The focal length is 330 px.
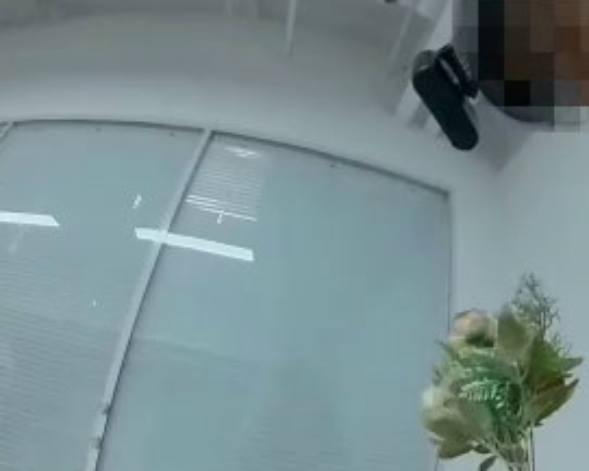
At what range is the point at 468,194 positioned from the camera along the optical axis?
1439 millimetres

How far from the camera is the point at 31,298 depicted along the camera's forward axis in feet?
3.118

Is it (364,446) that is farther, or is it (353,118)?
(353,118)

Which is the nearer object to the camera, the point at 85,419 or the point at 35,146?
the point at 85,419

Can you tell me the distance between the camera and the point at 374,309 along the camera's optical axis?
106.3cm

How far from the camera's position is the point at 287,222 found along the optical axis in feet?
4.008

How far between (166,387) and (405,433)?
2.447ft

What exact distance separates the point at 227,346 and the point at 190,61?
1.545m

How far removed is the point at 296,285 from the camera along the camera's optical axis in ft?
3.540

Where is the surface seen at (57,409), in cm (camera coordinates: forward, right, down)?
(75.7, -72.6, 46.1)

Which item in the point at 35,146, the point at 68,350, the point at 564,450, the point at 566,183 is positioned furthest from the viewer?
the point at 35,146

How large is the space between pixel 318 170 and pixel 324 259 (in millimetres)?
420

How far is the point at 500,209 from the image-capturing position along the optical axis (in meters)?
1.429

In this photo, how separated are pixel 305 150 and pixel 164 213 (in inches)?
24.77

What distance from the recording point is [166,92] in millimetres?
1580

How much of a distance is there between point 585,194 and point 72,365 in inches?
70.10

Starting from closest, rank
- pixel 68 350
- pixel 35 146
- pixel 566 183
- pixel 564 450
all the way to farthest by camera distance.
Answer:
pixel 564 450, pixel 68 350, pixel 566 183, pixel 35 146

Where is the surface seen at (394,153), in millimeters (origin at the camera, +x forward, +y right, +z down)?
(1504, 436, -381)

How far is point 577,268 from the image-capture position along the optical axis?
35.03 inches

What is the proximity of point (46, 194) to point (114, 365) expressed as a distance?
80.9 cm

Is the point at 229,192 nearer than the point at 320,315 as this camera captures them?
No

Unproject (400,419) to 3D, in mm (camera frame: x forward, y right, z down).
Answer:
(855, 334, 542)

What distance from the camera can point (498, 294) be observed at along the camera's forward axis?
1154 mm
